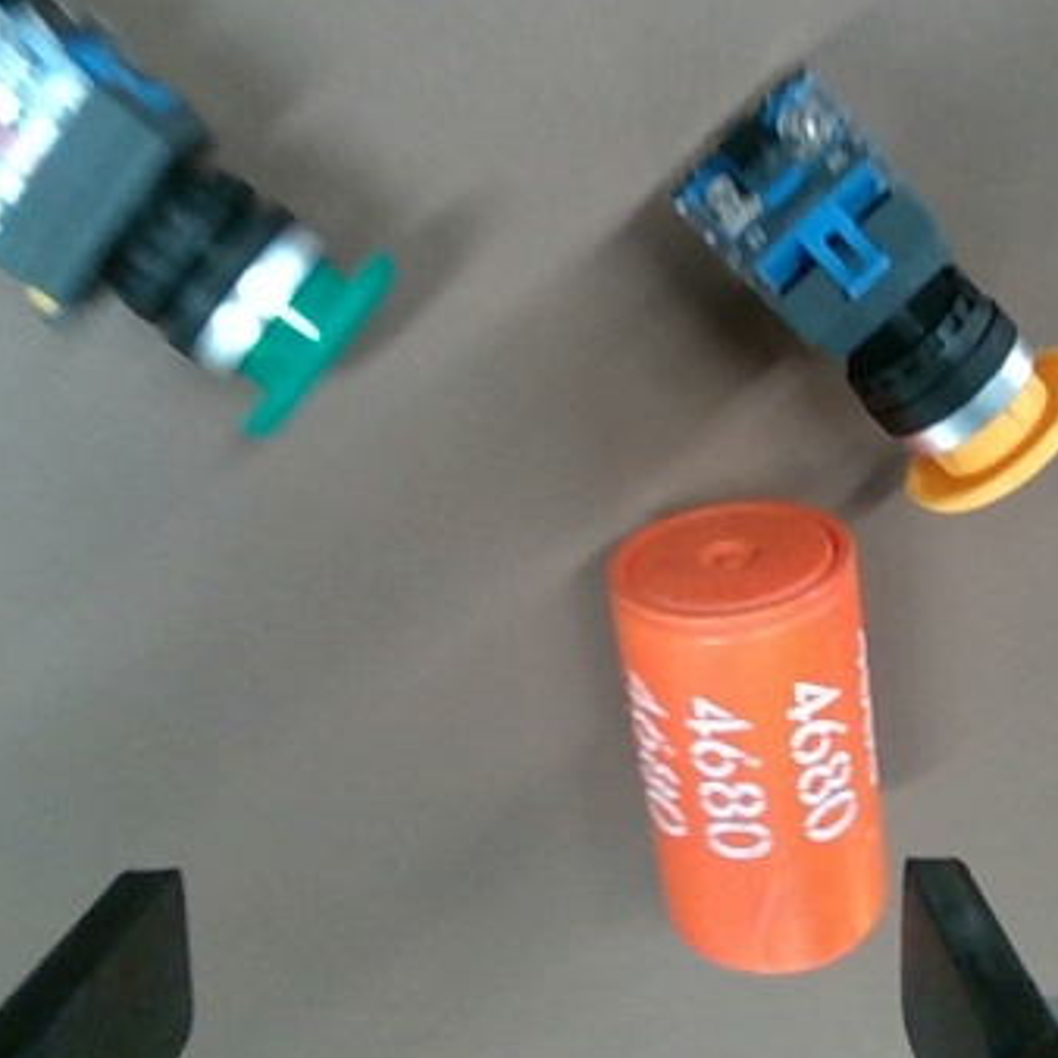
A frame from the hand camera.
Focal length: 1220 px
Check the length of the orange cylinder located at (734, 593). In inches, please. close to 3.5 in
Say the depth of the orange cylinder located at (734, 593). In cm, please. Around 20.8 cm.
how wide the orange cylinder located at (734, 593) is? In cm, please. Approximately 4.3 cm.
